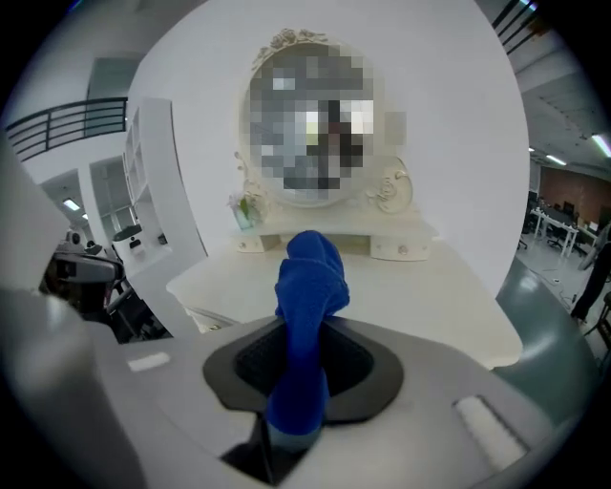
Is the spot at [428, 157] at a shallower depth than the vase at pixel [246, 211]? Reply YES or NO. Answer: YES
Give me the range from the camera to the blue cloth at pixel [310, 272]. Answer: 102 mm
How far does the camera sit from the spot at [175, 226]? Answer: 809 mm
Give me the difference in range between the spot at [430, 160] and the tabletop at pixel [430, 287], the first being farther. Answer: 49 mm
